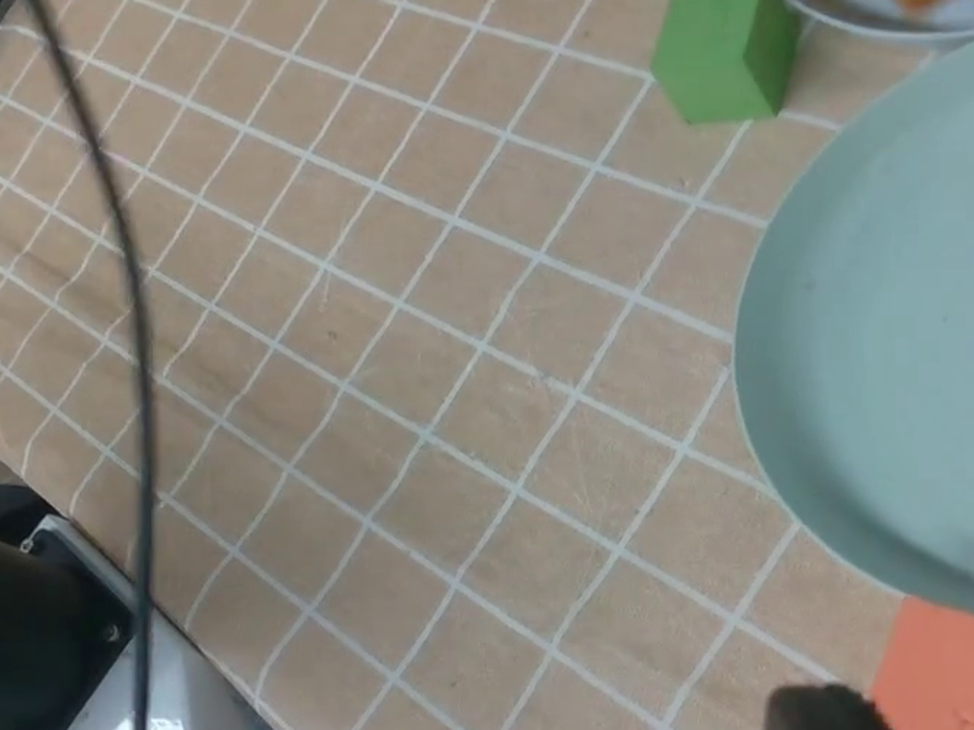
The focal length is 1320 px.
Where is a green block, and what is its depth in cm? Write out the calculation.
Position in the image: (733, 26)
Endpoints: (653, 55), (795, 42)
Size in pixels = √((795 − 653)² + (55 − 42)²) = 143 px
True size ≈ 4.9 cm
Distance = focal length × true size ÷ size in pixels = 1320 × 4.9 ÷ 143 = 45.2 cm
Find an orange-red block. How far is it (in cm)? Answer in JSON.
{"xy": [971, 674], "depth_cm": 32.6}
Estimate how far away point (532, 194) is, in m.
0.505
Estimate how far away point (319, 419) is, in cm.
52.4
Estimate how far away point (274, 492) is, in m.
0.523
